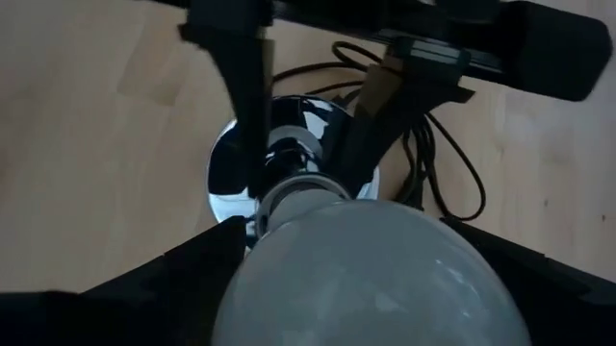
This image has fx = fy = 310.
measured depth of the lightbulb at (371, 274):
5.8 cm.
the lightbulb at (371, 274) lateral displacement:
Right: 0.1 cm.
